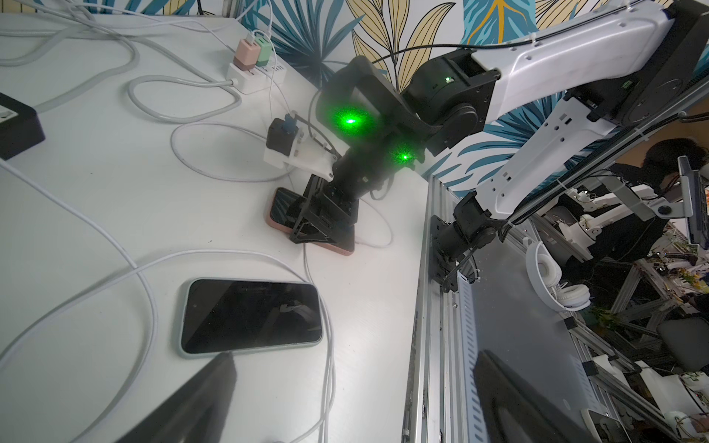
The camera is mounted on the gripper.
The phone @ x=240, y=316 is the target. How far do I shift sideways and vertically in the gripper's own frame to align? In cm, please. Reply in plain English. To line the gripper up with the phone @ x=240, y=316 in its own frame, it should move 12.4 cm to the left and 12.2 cm down.
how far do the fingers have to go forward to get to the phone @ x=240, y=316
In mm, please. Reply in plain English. The axial distance from the jaws to the phone @ x=240, y=316 is 136 mm.
